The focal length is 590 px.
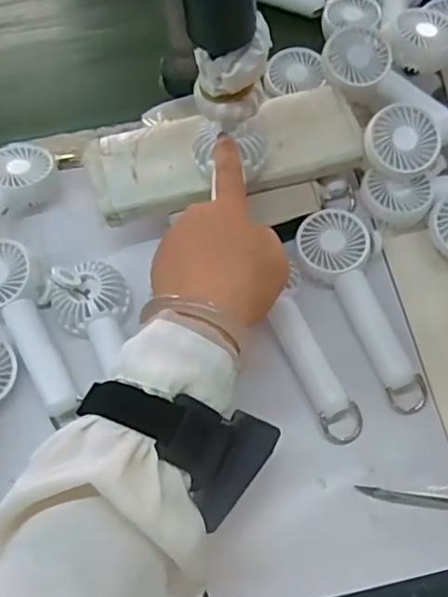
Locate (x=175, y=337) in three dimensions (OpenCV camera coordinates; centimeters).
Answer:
(-2.6, 2.1, 31.6)

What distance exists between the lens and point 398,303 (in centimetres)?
45.8

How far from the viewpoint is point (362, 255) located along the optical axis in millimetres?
447

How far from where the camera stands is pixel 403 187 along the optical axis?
0.47 m

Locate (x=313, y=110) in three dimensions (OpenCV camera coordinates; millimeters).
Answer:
(74, -154, 477)

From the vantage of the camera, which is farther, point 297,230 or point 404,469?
point 297,230

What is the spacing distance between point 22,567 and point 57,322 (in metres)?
0.21

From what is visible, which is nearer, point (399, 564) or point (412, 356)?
point (399, 564)

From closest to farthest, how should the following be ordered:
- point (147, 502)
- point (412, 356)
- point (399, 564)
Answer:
point (147, 502) < point (399, 564) < point (412, 356)

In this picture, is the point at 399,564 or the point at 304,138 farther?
the point at 304,138

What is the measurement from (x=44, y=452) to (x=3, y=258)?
0.681 ft

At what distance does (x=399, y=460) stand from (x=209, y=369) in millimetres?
171

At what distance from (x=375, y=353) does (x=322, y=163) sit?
0.15 meters

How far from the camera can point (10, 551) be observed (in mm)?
294

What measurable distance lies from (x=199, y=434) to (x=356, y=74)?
1.104ft

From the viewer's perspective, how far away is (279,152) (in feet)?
1.53

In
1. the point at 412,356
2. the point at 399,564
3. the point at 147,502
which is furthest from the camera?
the point at 412,356

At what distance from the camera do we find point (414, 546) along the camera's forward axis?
380mm

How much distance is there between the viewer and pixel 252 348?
0.44m

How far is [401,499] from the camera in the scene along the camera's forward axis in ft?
1.29

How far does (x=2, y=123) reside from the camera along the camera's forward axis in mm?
765

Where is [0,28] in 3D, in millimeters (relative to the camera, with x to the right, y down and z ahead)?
(-242, -295, 659)

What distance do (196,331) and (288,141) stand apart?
8.44 inches
